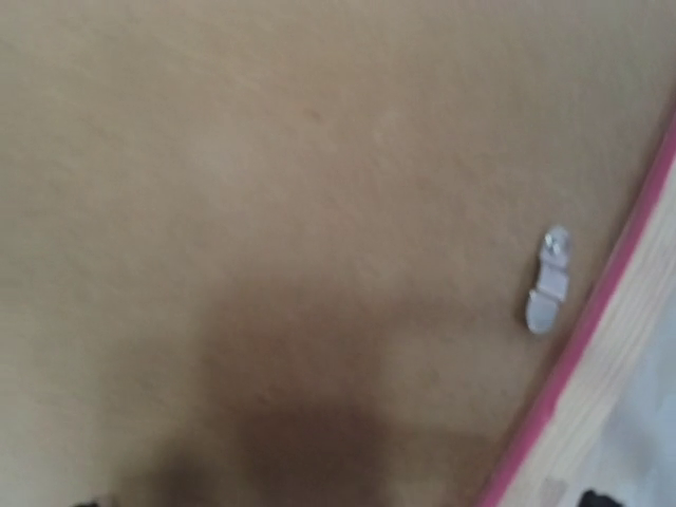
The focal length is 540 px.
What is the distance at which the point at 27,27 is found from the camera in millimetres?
105

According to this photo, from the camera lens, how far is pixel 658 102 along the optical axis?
0.131 meters

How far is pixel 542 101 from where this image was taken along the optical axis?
12.5cm

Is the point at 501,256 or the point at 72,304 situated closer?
the point at 72,304

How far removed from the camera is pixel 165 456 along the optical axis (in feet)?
0.356

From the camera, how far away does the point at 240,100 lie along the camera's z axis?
0.112 meters

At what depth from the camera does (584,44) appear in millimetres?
127

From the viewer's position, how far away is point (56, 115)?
0.106 meters

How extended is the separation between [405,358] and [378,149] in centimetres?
4.7

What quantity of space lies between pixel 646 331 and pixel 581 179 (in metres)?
0.044

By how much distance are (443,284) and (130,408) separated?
0.072m

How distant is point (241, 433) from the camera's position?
11.2 cm

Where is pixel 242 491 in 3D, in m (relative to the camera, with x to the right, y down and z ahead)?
(-0.020, 0.052, 0.111)

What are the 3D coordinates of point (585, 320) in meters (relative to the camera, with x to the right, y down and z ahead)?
(0.063, 0.017, 0.126)

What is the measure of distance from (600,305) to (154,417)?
0.108 meters

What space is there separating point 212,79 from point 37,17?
43mm

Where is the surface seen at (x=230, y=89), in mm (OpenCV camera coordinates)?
(-22, -35, 112)

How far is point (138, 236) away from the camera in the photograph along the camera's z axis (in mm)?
107

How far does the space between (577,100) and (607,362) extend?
0.220 ft
